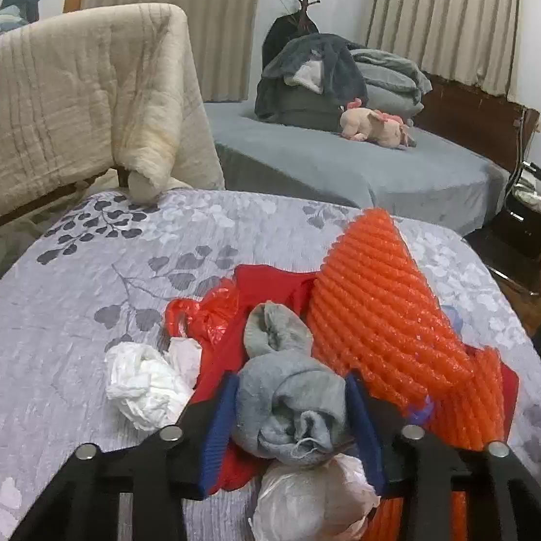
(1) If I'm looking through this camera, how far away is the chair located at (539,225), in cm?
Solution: around 103.8 cm
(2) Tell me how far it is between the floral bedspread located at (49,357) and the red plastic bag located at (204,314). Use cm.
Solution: around 12.9 cm
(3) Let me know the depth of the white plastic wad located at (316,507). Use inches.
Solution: around 3.9 in
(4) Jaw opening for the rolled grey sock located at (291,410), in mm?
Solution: around 42 mm
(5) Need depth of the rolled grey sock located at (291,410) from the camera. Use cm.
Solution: around 10.5 cm
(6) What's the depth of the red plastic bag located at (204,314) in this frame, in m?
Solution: around 0.166 m
